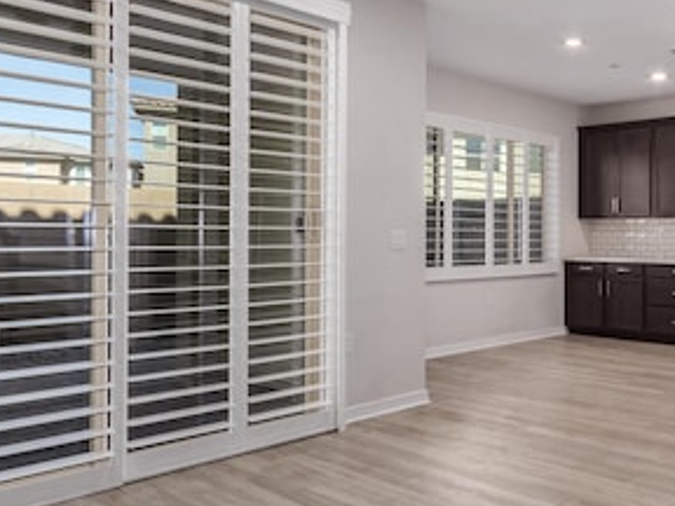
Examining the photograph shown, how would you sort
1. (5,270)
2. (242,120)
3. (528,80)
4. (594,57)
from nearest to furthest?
(5,270) → (242,120) → (594,57) → (528,80)

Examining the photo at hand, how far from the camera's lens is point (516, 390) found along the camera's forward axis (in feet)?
16.7

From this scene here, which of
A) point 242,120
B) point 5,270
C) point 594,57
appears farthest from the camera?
point 594,57

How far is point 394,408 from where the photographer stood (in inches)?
182

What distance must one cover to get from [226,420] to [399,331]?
1277mm

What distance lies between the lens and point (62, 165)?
3432 mm

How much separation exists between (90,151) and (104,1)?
0.70 m

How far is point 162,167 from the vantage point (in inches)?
147

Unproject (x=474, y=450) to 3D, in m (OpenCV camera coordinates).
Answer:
(0.75, 1.07, 3.71)

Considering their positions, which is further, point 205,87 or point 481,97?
point 481,97

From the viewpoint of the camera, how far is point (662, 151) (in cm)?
725

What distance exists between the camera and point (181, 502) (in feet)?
10.8

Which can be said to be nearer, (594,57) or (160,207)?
(160,207)

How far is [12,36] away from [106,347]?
141 cm

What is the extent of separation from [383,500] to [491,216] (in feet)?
15.2

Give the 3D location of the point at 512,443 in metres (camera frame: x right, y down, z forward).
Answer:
(0.98, 1.07, 3.79)

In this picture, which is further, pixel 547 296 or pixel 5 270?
pixel 547 296

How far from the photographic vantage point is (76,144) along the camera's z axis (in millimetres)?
3482

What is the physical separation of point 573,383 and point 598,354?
1.40m

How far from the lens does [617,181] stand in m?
7.70

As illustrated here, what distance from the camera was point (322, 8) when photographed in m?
4.25

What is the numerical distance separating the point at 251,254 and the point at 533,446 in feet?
6.40

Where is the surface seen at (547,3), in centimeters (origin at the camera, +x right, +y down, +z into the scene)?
(145, -173, 467)
